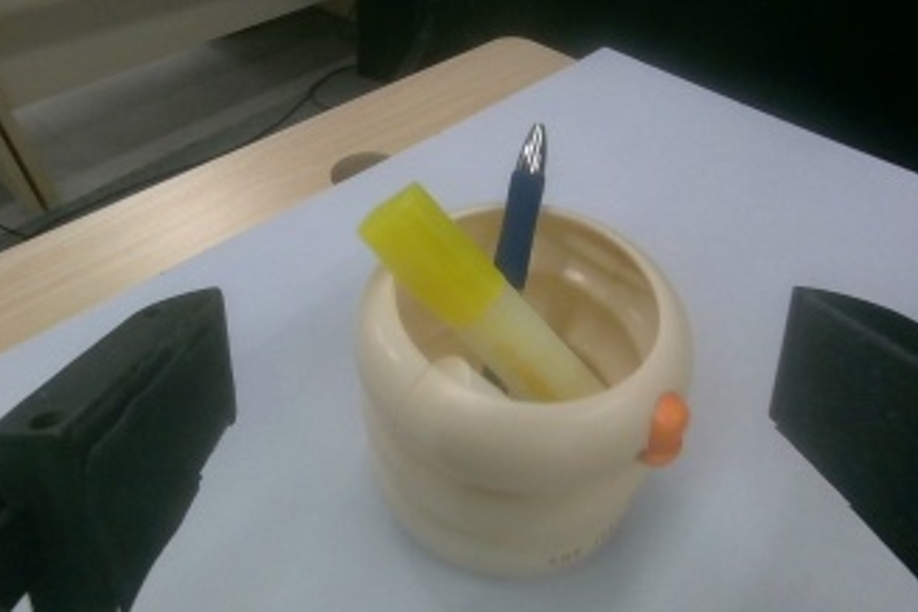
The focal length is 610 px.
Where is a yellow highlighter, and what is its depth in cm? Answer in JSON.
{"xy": [433, 259], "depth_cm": 16.9}
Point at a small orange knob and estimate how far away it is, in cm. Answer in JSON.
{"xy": [669, 419], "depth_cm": 15.9}
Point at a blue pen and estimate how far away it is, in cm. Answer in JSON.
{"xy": [517, 234], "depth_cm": 19.9}
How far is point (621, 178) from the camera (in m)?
0.387
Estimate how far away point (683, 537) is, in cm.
22.8
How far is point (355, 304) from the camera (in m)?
0.306
